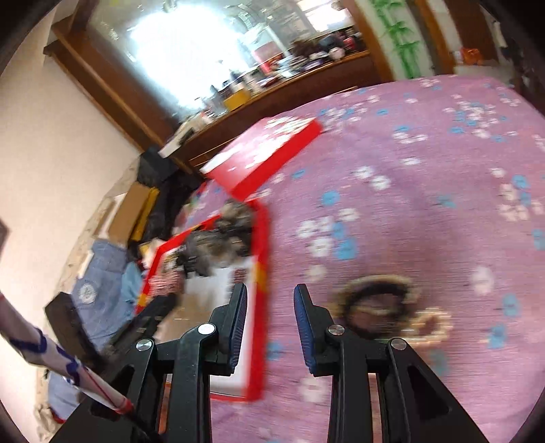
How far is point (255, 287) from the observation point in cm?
21.1

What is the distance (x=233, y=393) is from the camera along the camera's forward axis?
169 mm

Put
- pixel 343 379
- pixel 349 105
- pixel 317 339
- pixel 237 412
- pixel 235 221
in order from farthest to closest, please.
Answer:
pixel 349 105
pixel 235 221
pixel 237 412
pixel 317 339
pixel 343 379

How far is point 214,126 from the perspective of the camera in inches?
32.50

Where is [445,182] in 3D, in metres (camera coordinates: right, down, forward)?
(0.208, -0.062, 0.174)

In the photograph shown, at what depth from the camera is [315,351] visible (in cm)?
6.9

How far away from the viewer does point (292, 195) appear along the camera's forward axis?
31.5 centimetres

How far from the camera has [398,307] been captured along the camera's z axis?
0.466ft

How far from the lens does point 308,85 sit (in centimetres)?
56.7

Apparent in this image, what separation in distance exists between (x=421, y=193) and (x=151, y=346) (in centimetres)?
26.8

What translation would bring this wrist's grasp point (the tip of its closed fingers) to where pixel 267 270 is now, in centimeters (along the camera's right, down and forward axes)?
(-0.3, 0.6, 11.8)

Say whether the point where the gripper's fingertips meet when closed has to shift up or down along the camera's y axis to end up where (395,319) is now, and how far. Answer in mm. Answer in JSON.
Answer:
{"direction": "down", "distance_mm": 32}

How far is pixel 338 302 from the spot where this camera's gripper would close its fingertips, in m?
0.085

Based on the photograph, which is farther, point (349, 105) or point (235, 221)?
point (349, 105)

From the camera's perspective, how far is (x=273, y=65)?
0.670m

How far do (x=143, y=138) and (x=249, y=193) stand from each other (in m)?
1.326

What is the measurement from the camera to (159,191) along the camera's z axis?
1056 millimetres

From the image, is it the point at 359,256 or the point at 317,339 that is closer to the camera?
the point at 317,339

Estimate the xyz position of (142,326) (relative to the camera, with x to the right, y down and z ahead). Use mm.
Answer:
(-123, 89, 162)

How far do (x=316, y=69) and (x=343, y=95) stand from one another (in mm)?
202

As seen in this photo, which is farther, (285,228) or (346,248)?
(285,228)

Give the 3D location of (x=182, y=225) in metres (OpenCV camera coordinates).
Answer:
(-0.469, -0.051, 1.065)

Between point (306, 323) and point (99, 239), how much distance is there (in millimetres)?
1460

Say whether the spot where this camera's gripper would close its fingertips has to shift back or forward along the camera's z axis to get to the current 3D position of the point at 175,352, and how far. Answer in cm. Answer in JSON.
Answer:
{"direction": "back", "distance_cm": 6.3}

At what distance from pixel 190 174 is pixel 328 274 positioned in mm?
1266

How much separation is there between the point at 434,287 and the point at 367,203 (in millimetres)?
128

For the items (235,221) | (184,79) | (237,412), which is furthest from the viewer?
(184,79)
